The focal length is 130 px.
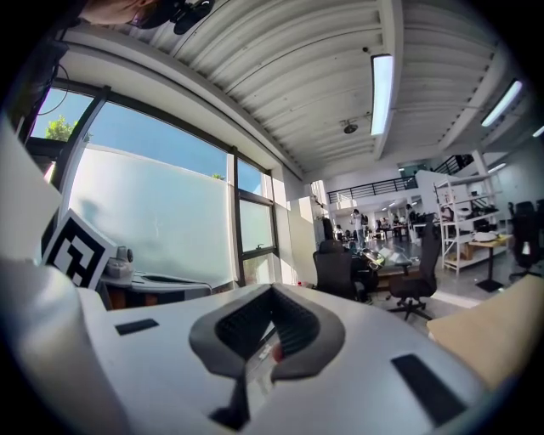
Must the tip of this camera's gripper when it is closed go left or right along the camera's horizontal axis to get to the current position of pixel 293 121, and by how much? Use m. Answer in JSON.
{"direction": "right", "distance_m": 0.291}

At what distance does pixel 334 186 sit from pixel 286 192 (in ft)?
10.908

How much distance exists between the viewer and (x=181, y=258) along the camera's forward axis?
953 mm

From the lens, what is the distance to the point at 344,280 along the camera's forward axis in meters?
1.347

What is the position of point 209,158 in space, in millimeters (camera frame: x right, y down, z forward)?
(-752, -718, 1327)

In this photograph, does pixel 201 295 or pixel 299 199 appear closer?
pixel 201 295

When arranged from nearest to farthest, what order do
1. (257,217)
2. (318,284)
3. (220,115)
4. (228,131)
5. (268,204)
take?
(220,115) < (228,131) < (318,284) < (257,217) < (268,204)

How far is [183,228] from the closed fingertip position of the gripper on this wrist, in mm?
1205

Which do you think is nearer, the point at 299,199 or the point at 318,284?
the point at 318,284

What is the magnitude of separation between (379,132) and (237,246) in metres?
2.366

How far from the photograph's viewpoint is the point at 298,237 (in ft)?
6.477

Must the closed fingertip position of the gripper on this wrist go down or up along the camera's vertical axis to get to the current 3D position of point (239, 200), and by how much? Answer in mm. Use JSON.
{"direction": "up", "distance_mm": 279}

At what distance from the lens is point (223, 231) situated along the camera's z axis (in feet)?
4.548

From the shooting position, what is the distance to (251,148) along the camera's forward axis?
1.641m

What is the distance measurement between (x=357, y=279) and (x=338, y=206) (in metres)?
3.628

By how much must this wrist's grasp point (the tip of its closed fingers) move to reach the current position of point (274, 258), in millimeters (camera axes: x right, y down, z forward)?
(32, 625, 2036)

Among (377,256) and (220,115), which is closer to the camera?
(220,115)

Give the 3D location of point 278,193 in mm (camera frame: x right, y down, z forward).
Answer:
(85, -458, 2205)

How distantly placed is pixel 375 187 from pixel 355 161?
2290 millimetres

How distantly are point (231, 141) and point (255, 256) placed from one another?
155.8cm

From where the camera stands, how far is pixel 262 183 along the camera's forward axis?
226.8cm

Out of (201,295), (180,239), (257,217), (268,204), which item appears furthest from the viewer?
(268,204)

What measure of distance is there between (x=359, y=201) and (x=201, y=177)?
485.8 cm

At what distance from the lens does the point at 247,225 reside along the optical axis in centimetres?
170.8

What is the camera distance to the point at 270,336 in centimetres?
121.5

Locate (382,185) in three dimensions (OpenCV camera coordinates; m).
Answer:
(3.861, -1.204, 3.661)

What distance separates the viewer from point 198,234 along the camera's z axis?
1.127 meters
